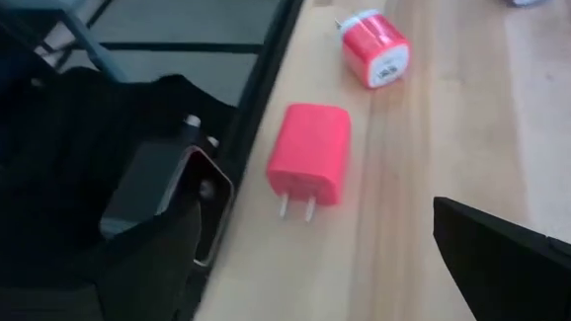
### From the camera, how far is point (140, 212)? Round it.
12 centimetres

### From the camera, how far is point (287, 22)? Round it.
24 centimetres

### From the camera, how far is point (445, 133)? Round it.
17 centimetres

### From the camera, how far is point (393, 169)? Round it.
16 centimetres

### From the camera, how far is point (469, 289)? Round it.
9 centimetres

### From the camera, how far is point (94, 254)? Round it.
7 centimetres

